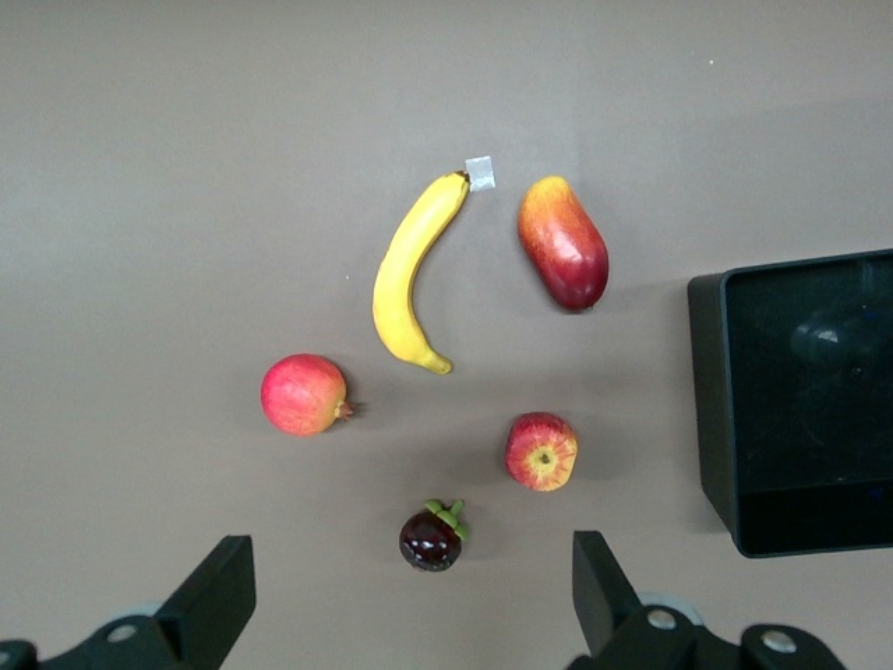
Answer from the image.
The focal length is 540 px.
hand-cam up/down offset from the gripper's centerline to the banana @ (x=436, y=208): 0.152 meters up
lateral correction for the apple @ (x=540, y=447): 0.089 meters to the right
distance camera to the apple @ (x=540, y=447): 0.478 meters
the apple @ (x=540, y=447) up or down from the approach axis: down
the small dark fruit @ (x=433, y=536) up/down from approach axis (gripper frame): 0.154 meters down
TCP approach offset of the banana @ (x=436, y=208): 0.338 meters
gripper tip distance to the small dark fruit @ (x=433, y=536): 0.370 meters
